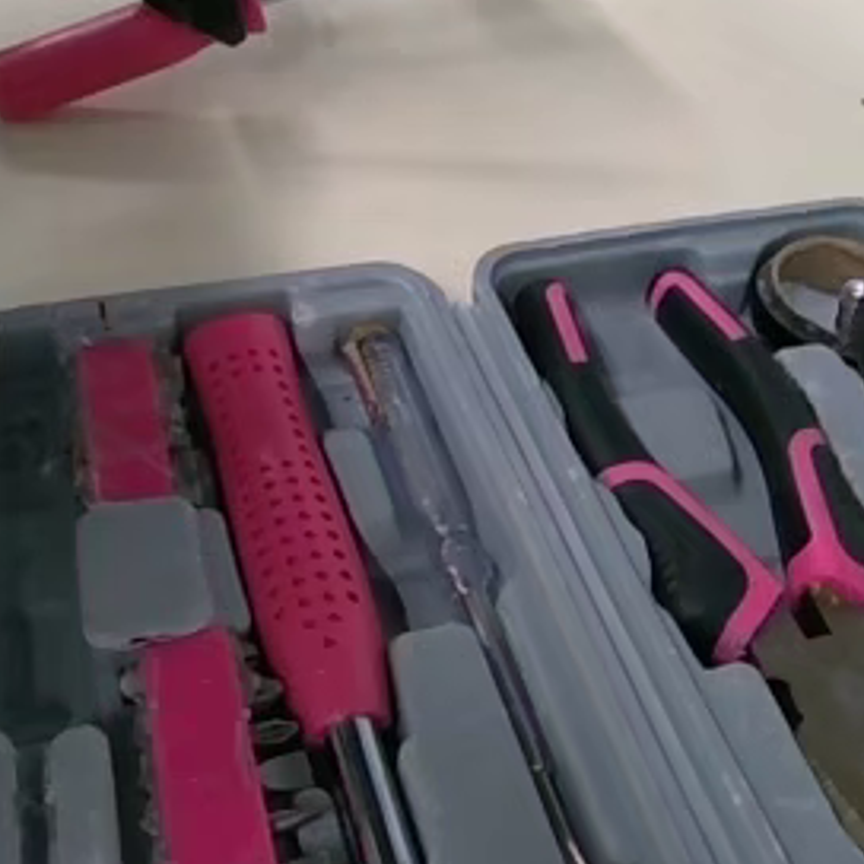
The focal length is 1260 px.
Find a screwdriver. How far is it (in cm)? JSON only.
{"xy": [33, 77], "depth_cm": 35.7}
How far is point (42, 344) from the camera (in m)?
0.271
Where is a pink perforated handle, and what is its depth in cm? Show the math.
Pixel: (287, 519)
Edge pixels: (235, 540), (345, 508)
Size in the image = √((345 − 235)² + (540 − 508)²) = 115 px
True size ≈ 2.2 cm
Depth = focal length × true size ÷ size in the image = 1260 × 2.2 ÷ 115 = 24.1 cm
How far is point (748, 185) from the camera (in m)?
0.355
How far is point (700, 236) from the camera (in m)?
0.307
